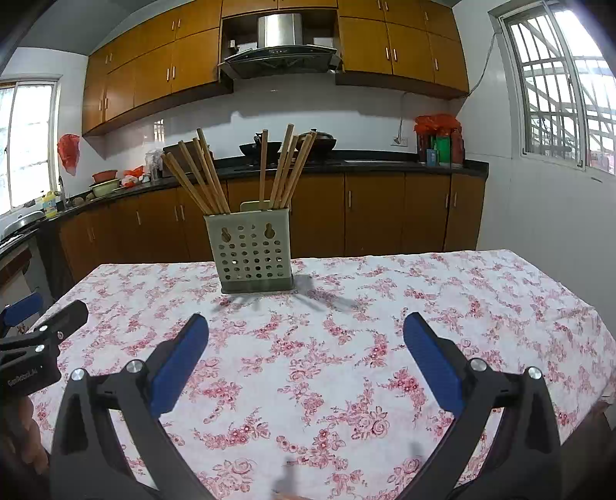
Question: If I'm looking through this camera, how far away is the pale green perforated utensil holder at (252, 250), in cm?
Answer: Approx. 37.5 cm.

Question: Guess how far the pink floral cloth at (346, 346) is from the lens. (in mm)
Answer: Approx. 280 mm.

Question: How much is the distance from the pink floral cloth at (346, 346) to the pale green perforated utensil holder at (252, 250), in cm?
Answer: Approx. 20.7 cm.

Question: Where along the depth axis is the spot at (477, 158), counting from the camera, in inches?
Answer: Approx. 58.4 in.

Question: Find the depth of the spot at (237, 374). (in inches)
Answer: Approx. 9.5 in.

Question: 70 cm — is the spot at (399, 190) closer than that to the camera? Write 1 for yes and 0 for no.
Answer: 0

